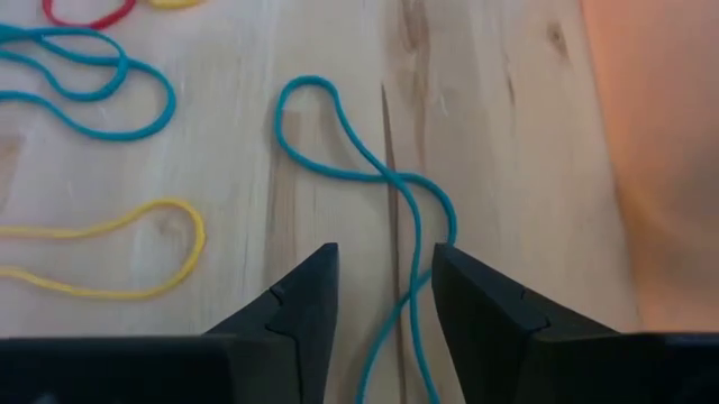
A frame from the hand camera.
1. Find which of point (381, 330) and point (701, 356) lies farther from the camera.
point (381, 330)
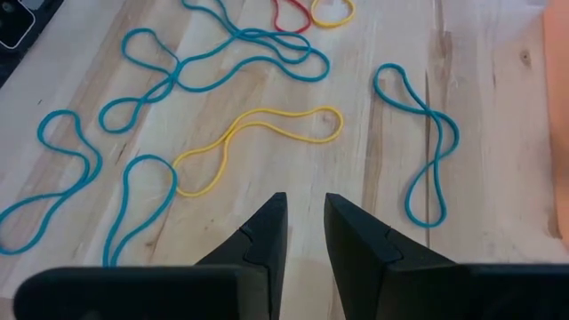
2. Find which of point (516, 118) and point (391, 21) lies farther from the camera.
point (391, 21)
